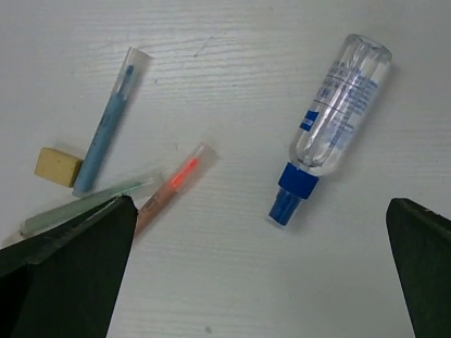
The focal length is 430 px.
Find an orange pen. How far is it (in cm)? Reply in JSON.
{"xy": [176, 183], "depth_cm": 30.6}
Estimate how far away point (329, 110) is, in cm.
26.1
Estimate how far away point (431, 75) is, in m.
0.28
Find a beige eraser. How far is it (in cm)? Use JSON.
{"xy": [59, 166], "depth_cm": 31.9}
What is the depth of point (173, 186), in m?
0.30
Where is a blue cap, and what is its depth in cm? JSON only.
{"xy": [298, 182], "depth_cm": 26.8}
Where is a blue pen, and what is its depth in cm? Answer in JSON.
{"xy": [112, 121], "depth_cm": 31.7}
